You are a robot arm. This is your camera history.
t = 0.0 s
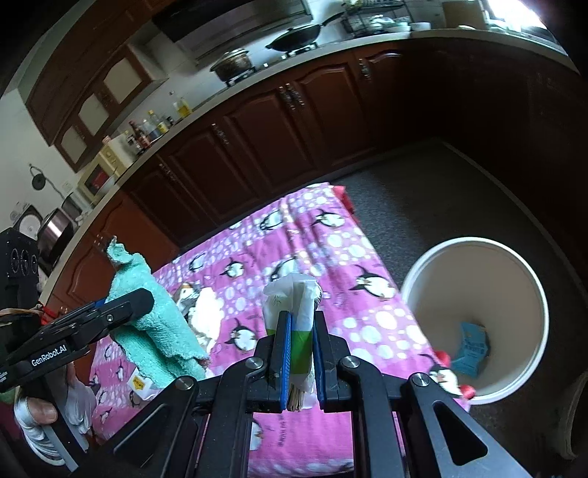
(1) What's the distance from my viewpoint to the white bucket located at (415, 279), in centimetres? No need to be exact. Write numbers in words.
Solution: Thirty-two centimetres.
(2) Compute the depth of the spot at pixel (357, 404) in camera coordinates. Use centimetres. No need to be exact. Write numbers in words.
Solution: Six centimetres.
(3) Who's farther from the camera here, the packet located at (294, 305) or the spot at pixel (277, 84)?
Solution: The spot at pixel (277, 84).
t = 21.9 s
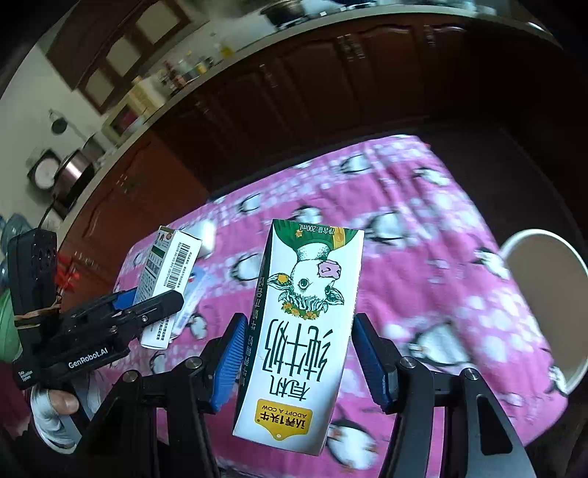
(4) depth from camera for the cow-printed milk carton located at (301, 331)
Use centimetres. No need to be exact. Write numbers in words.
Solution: Ten centimetres.
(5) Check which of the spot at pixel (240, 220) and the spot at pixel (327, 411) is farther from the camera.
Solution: The spot at pixel (240, 220).
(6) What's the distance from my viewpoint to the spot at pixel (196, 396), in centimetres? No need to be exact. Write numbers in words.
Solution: Six centimetres.
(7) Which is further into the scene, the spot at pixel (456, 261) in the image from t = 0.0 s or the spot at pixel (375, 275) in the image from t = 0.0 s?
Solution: The spot at pixel (456, 261) in the image from t = 0.0 s.
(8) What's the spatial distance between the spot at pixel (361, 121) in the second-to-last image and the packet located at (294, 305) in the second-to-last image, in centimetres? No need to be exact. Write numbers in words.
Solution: One hundred thirty-one centimetres.
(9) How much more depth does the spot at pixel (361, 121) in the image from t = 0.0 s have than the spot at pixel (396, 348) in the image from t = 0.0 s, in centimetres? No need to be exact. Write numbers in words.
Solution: Eighty-nine centimetres.
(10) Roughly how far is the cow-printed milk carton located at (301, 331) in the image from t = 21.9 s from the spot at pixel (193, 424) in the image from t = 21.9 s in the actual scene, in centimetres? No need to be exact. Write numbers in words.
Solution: Six centimetres.
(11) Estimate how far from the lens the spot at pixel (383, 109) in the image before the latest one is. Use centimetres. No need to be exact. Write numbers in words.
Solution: One hundred one centimetres.
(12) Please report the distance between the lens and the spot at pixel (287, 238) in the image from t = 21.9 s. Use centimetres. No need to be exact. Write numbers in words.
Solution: Eleven centimetres.
